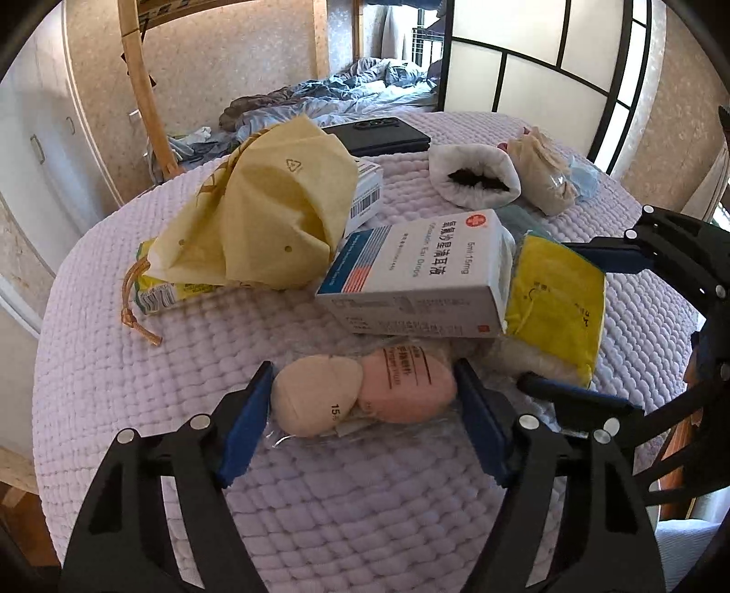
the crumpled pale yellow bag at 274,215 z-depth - 10 centimeters
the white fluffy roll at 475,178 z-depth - 18 centimeters
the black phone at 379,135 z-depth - 24 centimeters
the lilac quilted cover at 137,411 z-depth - 11 centimeters
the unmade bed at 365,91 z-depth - 144 centimeters
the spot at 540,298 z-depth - 11 centimeters
